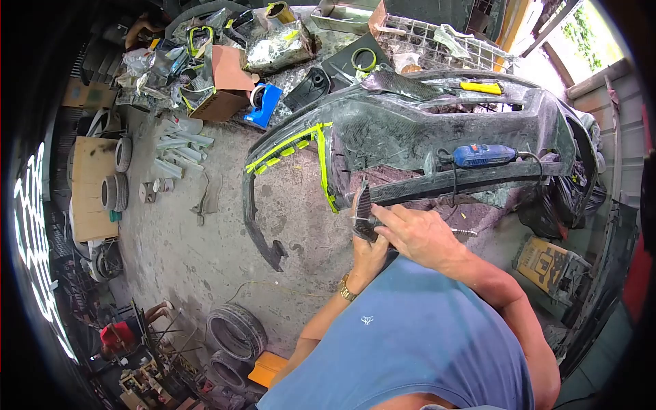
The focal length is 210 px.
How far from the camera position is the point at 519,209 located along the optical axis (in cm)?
117.9

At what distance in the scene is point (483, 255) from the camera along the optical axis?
4.149 feet

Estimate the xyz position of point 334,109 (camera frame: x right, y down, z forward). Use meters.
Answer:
(-0.008, -0.247, 0.508)

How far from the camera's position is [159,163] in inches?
78.48

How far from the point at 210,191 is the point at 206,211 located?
19.1 cm

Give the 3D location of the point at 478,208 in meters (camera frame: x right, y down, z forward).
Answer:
(1.041, 0.031, 1.297)

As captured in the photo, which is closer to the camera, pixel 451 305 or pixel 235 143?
pixel 451 305

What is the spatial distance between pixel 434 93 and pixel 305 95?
43.7cm

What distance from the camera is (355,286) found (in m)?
0.357

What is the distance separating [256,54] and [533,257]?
1.948 metres

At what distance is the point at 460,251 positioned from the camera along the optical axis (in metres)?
0.269

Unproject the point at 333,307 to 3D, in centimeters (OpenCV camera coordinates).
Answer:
(-0.8, 20.0, 37.3)

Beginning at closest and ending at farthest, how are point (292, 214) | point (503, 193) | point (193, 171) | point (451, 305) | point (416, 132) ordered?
point (451, 305) → point (416, 132) → point (503, 193) → point (292, 214) → point (193, 171)

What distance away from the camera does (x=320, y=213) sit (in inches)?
59.99

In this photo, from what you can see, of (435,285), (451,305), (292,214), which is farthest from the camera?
(292,214)

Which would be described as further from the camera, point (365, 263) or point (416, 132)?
point (416, 132)

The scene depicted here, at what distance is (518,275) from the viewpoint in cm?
110.6

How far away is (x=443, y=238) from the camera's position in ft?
0.893

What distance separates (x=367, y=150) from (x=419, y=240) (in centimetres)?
33.3

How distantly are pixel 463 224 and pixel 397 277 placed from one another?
4.148 ft

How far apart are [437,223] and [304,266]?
1.438m

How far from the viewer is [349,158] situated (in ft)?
1.841

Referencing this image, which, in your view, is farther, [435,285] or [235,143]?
[235,143]
